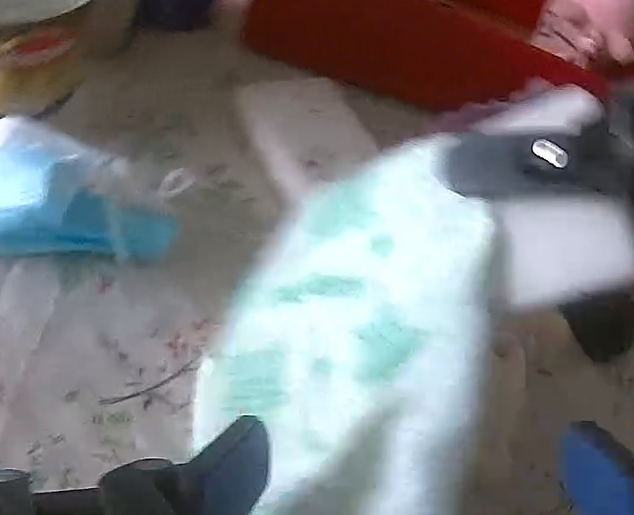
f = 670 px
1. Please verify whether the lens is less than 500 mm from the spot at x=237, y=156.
yes
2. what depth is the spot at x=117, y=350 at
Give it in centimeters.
26.4 cm
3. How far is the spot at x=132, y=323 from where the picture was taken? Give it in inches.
10.8 in
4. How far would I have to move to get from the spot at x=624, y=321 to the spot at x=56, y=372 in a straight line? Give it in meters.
0.276 m
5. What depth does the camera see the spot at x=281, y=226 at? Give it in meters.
0.329 m
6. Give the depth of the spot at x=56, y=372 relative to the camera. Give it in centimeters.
25.0 cm
